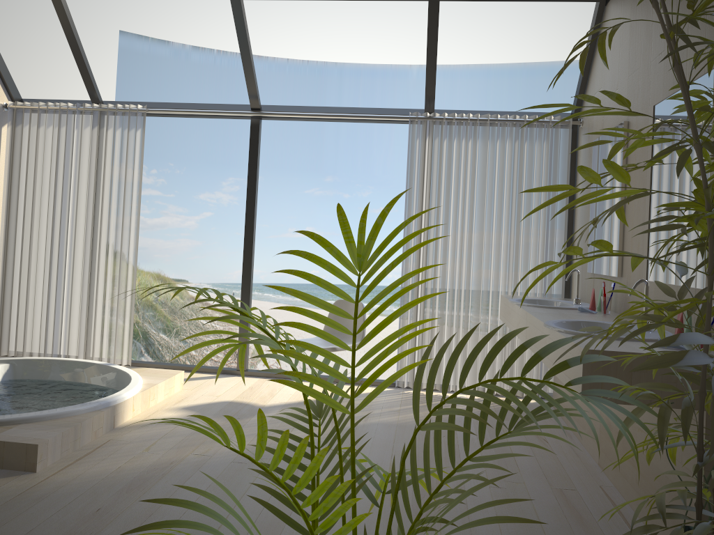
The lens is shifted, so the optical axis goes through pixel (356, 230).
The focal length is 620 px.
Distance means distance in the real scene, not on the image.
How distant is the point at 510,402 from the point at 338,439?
312mm

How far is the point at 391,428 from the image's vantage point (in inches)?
144

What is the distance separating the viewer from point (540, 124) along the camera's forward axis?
456 cm

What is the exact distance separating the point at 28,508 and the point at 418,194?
3178 mm

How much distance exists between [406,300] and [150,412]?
6.33ft

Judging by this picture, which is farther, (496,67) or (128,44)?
(496,67)

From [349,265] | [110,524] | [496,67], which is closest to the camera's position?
[349,265]

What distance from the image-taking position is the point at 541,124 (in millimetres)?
4553

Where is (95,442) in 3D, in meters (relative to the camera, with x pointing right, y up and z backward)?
(-1.34, -1.09, -3.17)

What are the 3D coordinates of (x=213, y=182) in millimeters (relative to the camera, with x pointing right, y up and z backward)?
(-3423, 1134, -14672)

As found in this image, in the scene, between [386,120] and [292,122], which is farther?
[292,122]

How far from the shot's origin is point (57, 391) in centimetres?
403

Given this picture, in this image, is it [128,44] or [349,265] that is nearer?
[349,265]

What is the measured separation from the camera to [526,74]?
14.5 metres

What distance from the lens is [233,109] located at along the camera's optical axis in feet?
16.2

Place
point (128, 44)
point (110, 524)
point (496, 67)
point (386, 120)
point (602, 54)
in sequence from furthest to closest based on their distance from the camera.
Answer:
point (496, 67)
point (128, 44)
point (386, 120)
point (110, 524)
point (602, 54)

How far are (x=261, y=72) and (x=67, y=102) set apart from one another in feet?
33.8

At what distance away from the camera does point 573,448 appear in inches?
137

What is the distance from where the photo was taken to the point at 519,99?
14.5m

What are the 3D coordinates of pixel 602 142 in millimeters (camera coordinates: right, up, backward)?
(495, 178, -1247)

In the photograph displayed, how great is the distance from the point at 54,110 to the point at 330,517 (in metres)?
4.89

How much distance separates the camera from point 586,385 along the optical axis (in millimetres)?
2076

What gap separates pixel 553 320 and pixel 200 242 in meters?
12.6
